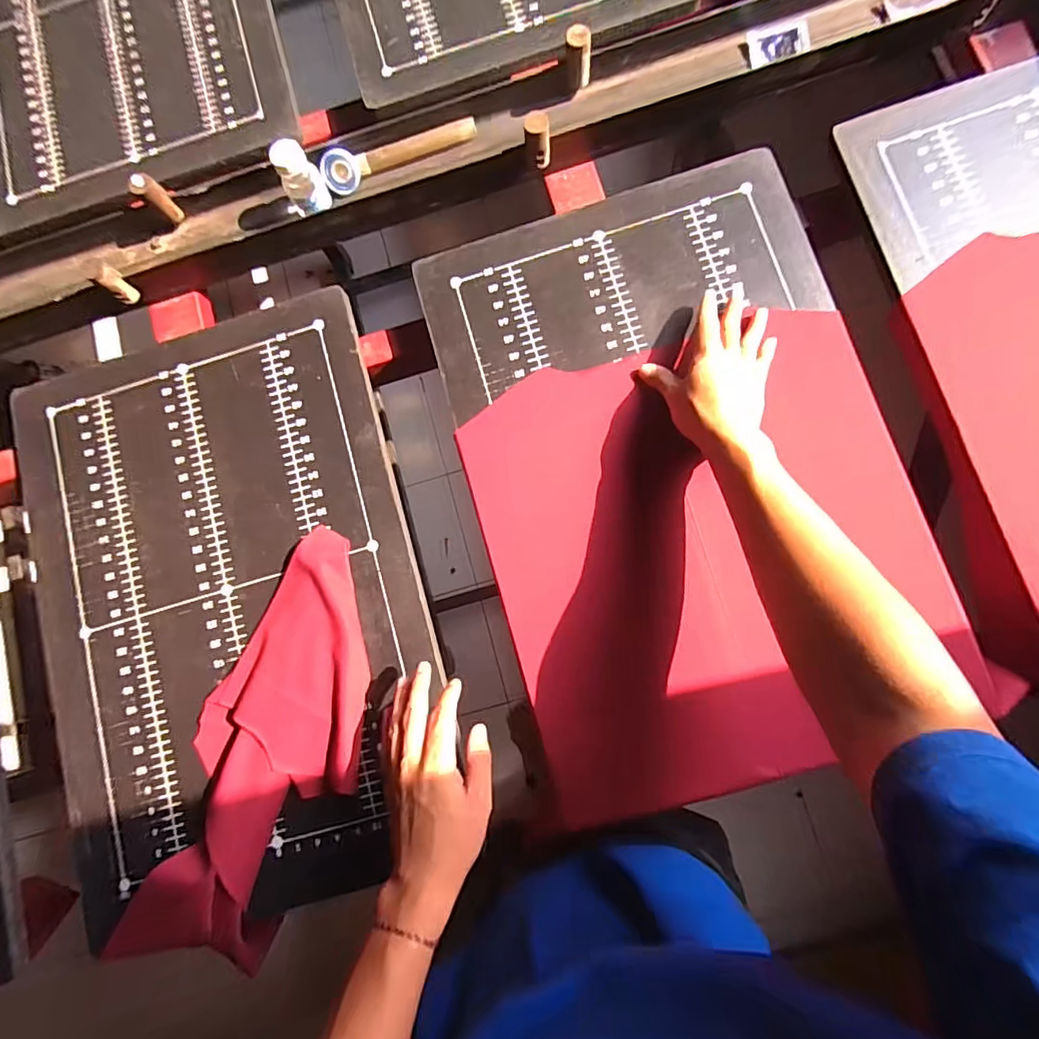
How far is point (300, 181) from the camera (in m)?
0.542
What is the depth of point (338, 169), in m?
0.568
